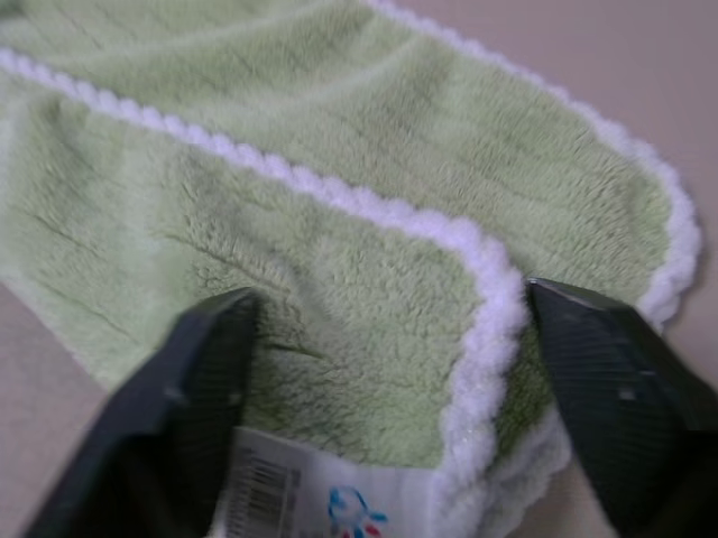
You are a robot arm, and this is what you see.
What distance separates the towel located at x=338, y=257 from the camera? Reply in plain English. Relative to the camera, the towel located at x=338, y=257 sits at a depth of 4.1 inches.
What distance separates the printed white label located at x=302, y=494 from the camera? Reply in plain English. Relative to the camera, the printed white label located at x=302, y=494 sits at a depth of 3.2 inches.
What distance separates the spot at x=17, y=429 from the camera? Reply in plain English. Relative to the camera, the spot at x=17, y=429 sits at a depth of 4.3 inches.
